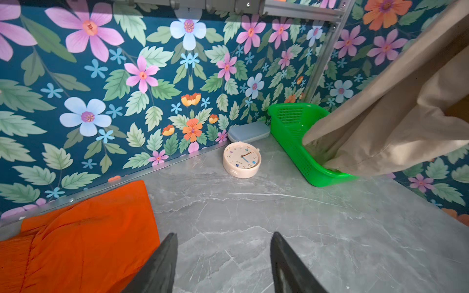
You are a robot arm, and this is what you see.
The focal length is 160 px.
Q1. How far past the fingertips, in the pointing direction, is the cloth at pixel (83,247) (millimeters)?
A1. Around 147 mm forward.

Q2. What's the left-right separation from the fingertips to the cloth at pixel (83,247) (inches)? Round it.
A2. Roughly 11 in left for the cloth at pixel (83,247).

